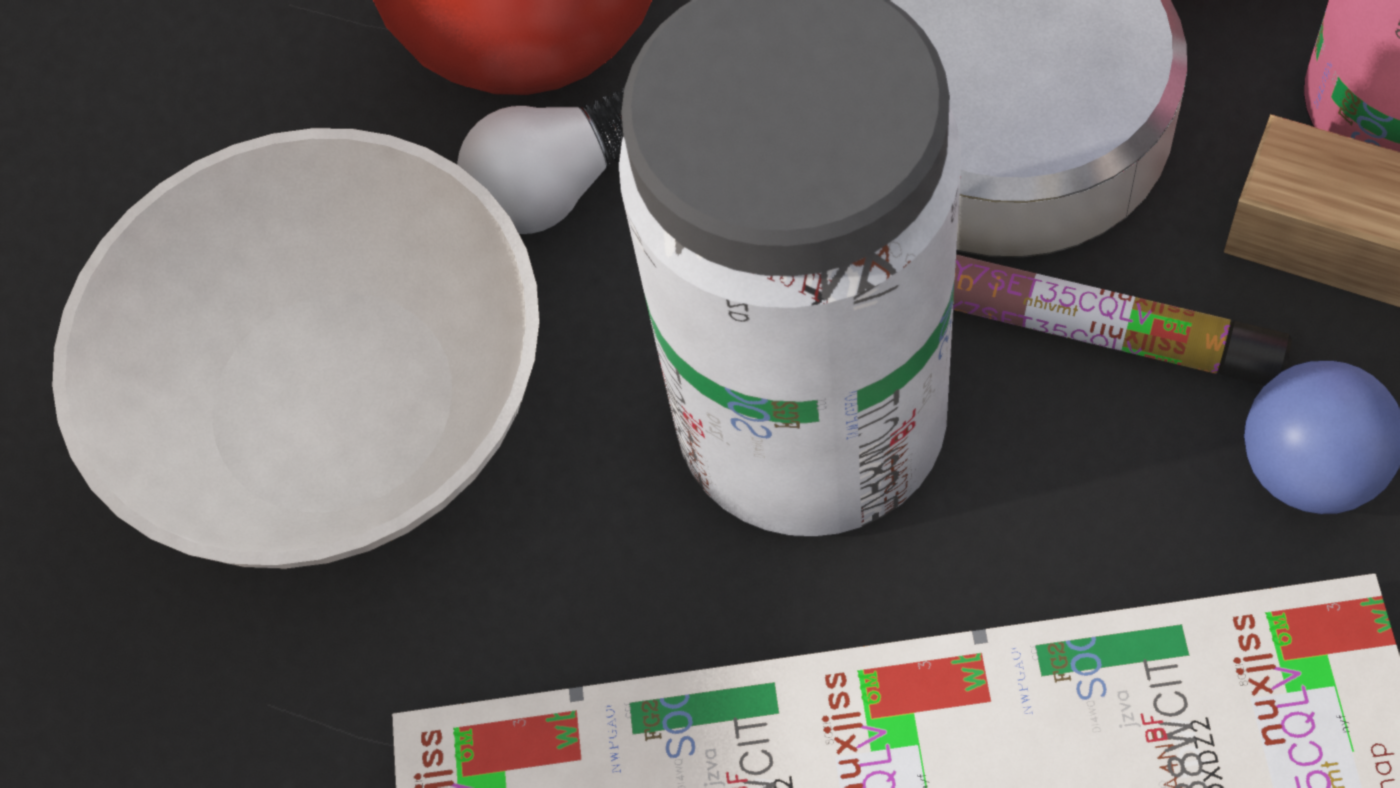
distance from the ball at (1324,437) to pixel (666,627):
15.5 cm
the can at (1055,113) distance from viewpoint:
48.1 cm
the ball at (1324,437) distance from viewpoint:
44.0 cm
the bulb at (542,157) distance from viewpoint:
49.4 cm
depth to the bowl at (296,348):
50.6 cm
